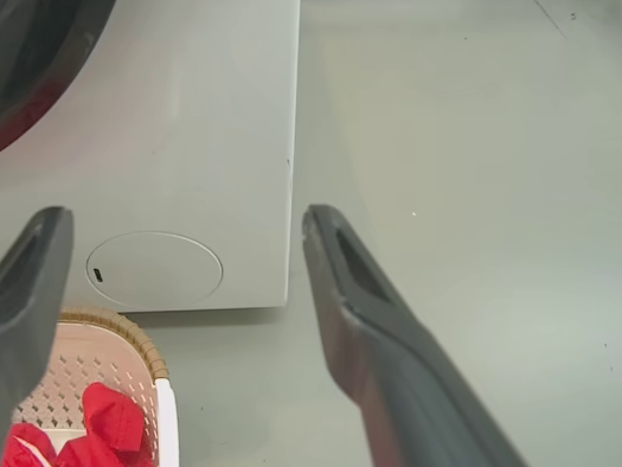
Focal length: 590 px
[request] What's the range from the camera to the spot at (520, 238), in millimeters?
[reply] Roughly 627 millimeters
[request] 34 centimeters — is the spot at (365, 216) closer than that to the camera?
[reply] Nope
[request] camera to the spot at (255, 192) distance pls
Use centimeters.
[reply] Roughly 43.5 centimeters
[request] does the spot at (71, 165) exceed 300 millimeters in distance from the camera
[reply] Yep
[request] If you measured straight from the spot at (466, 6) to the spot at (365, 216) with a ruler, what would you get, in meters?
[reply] Roughly 0.525 meters
